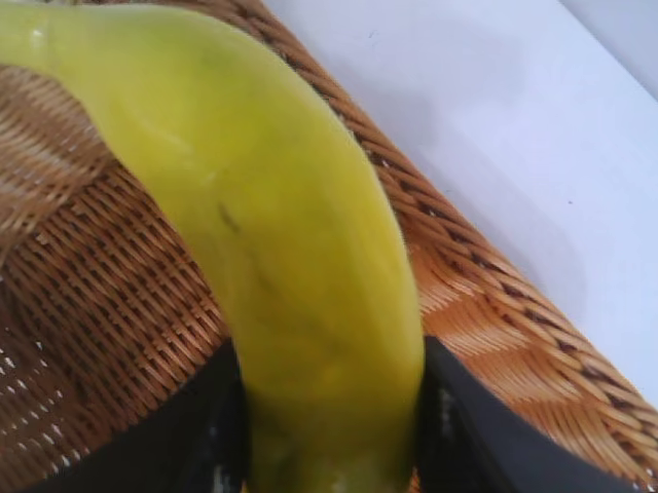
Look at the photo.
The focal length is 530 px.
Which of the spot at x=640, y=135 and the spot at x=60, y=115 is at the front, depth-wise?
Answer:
the spot at x=60, y=115
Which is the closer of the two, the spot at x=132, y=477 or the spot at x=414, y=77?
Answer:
the spot at x=132, y=477
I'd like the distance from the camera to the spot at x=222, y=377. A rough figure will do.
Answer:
approx. 95 millimeters
